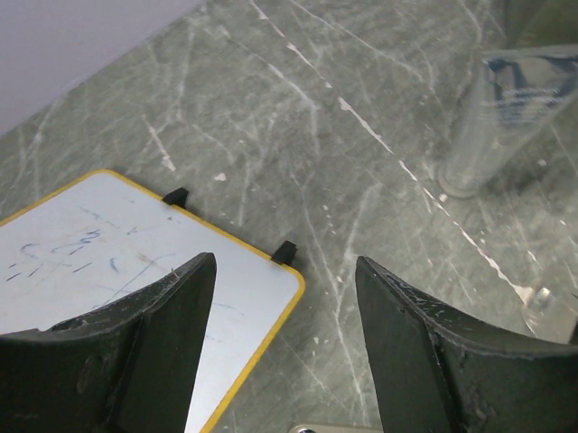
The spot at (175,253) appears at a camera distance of 35.8 cm.
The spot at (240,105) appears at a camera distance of 46.6 cm.
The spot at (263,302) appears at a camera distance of 33.0 cm.
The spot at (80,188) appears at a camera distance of 40.5 cm.
